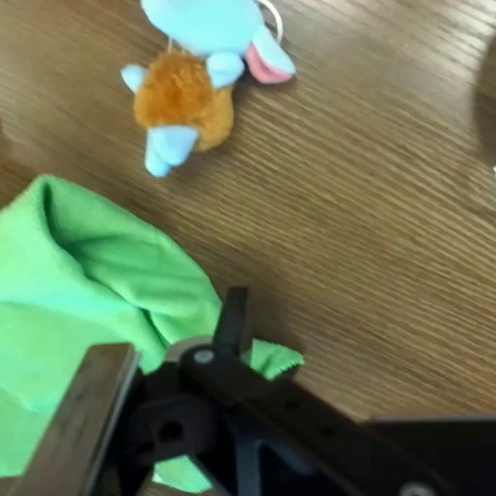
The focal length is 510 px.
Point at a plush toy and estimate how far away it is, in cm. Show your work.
Pixel: (183, 109)
Endpoints: (135, 98), (265, 24)
Span in pixels = √((265 − 135)² + (98 − 24)²) = 150 px
True span ≈ 6.5 cm
Depth = focal length × true span ÷ span in pixels = 510 × 6.5 ÷ 150 = 22.1 cm
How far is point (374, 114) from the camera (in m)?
0.242
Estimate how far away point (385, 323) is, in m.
0.263
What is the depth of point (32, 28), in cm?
24.8
